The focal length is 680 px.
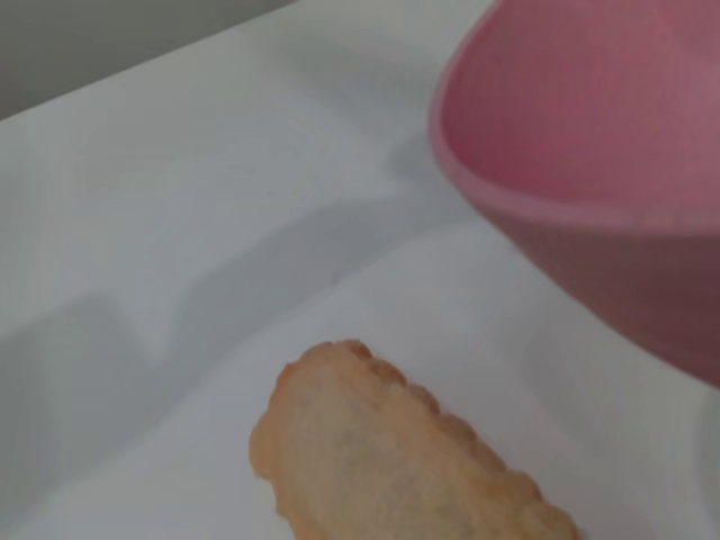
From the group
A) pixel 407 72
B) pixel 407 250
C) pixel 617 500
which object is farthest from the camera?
pixel 407 72

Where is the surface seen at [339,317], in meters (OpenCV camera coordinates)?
(-0.013, 0.021, 0.301)

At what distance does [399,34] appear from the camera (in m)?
0.50

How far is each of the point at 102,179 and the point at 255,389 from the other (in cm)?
22.8

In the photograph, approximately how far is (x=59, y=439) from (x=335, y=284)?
5.27 inches

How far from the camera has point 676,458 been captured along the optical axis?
0.22 meters

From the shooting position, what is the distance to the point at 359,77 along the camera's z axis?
46.7 cm

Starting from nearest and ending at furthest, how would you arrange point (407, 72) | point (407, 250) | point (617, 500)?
point (617, 500)
point (407, 250)
point (407, 72)

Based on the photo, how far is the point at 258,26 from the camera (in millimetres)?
570

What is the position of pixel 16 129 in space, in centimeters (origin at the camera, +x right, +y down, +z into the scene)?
(-26.8, -10.8, 52.4)

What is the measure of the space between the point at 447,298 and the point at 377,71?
0.749 ft

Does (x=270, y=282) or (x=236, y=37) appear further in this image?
(x=236, y=37)

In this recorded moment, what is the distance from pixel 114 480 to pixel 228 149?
233 mm

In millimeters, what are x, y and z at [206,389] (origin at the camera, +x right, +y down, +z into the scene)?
(-68, 50, 287)

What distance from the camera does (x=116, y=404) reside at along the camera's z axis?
29.3 centimetres

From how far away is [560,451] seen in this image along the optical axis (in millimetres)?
232

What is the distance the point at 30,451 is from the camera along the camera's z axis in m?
0.28

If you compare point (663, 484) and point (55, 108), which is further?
point (55, 108)

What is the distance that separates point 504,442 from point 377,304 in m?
0.09

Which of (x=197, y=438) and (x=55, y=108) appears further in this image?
(x=55, y=108)

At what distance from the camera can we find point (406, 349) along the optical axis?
0.28 m

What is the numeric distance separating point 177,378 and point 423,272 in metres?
0.12

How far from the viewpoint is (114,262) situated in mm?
369
